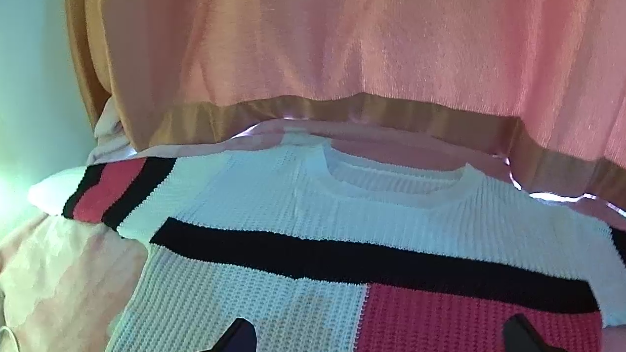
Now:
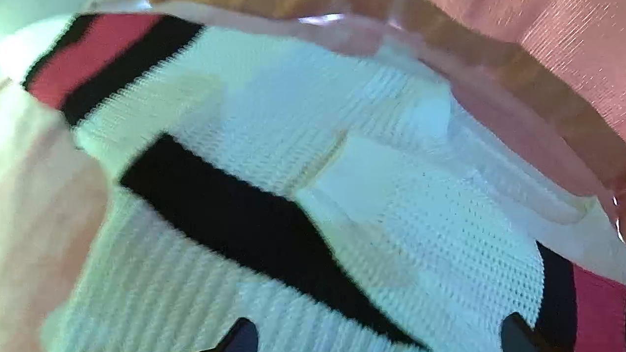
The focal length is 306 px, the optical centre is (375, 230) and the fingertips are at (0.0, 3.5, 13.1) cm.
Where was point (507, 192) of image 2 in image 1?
[377, 188]
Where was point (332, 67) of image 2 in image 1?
[252, 159]
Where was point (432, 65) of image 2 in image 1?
[321, 133]
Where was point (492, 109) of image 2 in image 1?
[368, 142]
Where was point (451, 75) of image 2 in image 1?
[336, 134]
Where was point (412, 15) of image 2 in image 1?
[292, 108]
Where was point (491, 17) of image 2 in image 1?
[333, 85]
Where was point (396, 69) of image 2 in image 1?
[291, 146]
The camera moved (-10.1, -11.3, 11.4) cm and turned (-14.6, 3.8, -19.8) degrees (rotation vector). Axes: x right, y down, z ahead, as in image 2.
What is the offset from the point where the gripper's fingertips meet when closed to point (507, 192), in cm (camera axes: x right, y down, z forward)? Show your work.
Same point in image 1: (377, 188)
Lens distortion: too large to triangulate
Estimated depth ≈ 24.7 cm
Right of the camera ≈ 11.4 cm
Down from the camera ≈ -3.3 cm
From the fingertips = (right, down, depth) − fingertips = (11.4, -3.3, 24.7) − (0.0, 3.5, 13.1) = (11.4, -6.8, 11.6) cm
Between the fingers? no
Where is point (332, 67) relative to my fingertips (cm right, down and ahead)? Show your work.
Same point in image 1: (252, 159)
Lens distortion: too large to triangulate
Estimated depth ≈ 24.0 cm
Right of the camera ≈ -3.8 cm
Down from the camera ≈ -14.3 cm
From the fingertips = (right, down, depth) − fingertips = (-3.8, -14.3, 24.0) − (0.0, 3.5, 13.1) = (-3.8, -17.8, 10.9) cm
Between the fingers? no
